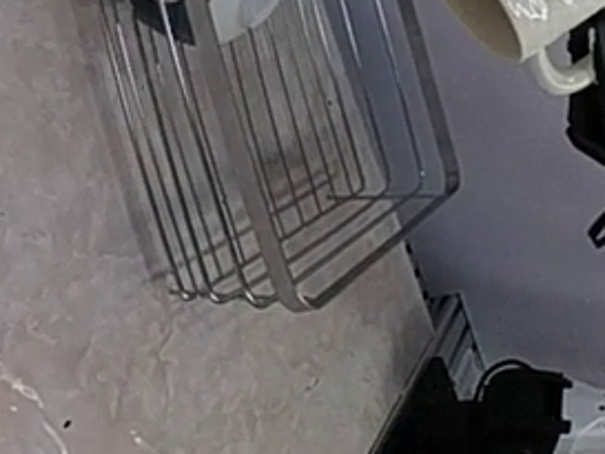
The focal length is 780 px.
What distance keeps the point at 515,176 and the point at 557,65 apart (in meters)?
0.447

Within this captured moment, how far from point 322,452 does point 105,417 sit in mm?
233

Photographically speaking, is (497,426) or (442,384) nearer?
(497,426)

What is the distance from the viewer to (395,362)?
2.468 ft

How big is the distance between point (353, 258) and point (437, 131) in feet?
0.454

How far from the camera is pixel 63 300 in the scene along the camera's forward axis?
420 millimetres

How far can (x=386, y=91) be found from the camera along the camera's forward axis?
2.719 feet

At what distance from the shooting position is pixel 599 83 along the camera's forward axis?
1.271 feet

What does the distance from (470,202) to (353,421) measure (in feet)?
1.022

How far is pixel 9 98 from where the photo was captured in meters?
0.409

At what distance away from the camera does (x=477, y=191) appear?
84.7 centimetres

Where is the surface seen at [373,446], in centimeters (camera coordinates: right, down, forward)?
(5.9, 19.6, 68.1)

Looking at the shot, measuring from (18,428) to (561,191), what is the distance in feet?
2.024

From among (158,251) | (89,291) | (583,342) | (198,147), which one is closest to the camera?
(89,291)

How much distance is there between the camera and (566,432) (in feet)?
2.116

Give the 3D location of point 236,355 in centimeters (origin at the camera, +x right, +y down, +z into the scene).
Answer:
(-4.7, 8.9, 54.3)

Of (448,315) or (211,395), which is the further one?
(448,315)

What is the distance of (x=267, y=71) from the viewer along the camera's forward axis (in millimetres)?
638

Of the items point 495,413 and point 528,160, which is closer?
point 495,413

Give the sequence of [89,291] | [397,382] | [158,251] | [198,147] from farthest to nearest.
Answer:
[397,382], [198,147], [158,251], [89,291]

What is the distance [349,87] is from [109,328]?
1.333 ft

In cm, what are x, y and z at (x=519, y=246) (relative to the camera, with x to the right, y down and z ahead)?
(24.2, 2.4, 85.5)

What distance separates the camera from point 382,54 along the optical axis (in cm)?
82.1
